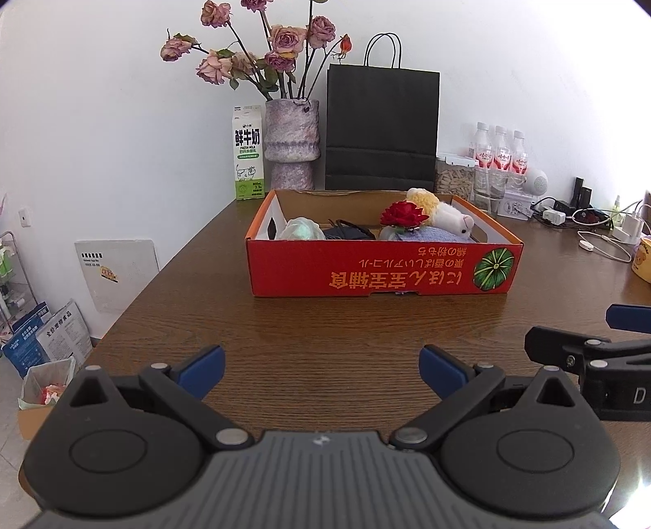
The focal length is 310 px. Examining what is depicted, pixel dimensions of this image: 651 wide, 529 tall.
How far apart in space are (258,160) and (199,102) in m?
0.273

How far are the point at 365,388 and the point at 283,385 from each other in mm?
66

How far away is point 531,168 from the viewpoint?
0.709m

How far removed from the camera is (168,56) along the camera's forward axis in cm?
47.9

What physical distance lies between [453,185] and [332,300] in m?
0.512

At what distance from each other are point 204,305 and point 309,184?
47.5 centimetres

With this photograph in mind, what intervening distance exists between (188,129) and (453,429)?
90.5 cm

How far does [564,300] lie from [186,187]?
3.081ft

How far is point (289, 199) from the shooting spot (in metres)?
0.516

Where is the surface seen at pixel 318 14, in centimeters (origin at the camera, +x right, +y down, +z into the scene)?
(-1.7, -64.4, 59.2)

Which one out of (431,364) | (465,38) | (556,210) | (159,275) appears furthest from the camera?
(556,210)

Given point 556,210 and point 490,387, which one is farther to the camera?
point 556,210

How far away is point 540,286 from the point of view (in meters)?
0.369

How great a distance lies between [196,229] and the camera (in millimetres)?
883

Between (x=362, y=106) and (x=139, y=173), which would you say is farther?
(x=139, y=173)

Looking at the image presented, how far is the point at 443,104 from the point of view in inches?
26.98

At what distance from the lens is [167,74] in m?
0.664

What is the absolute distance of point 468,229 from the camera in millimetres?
428

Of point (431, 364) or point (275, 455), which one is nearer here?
point (275, 455)

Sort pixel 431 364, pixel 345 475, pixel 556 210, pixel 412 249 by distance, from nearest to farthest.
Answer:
pixel 345 475
pixel 431 364
pixel 412 249
pixel 556 210

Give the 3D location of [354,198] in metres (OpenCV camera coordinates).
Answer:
(0.049, -0.115, 0.518)

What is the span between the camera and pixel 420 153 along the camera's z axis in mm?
644

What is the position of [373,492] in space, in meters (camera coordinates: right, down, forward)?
(0.008, 0.039, 0.041)
